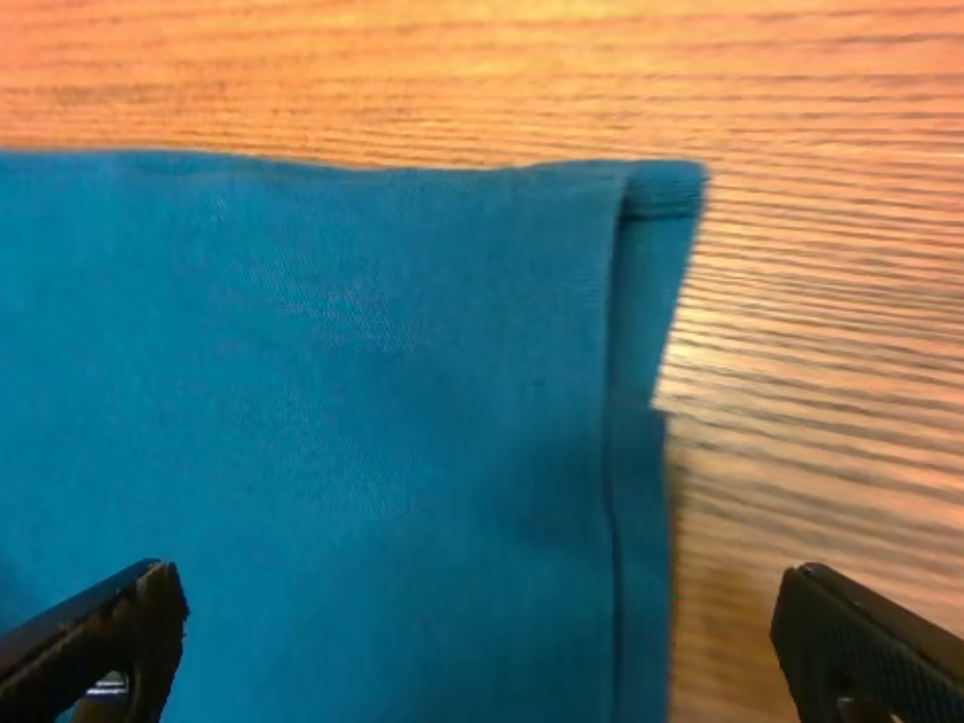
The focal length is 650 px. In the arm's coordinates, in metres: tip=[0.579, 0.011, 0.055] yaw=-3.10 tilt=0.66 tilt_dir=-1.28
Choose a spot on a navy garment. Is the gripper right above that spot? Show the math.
Navy garment: pixel (268, 372)
Where the gripper would land: (526, 560)
Gap right in the picture ≈ -0.069 m
Gap up in the picture ≈ 0.047 m
Picture right, in the arm's axes = (cos(yaw), sin(yaw)) = (cos(-3.10), sin(-3.10)) = (-0.999, -0.042)
Picture up, in the arm's axes = (-sin(yaw), cos(yaw)) = (0.042, -0.999)
Move = gap right × picture right + gap up × picture up = -0.069 × (-0.999, -0.042) + 0.047 × (0.042, -0.999) = (0.071, -0.044) m
Target = tip + move = (0.579, 0.011) + (0.071, -0.044) = (0.650, -0.033) m
Length of the move = √(0.071² + (-0.044)²) = 0.084 m
Lined up (within 0.02 m)? 0.084 ≥ 0.02, so no
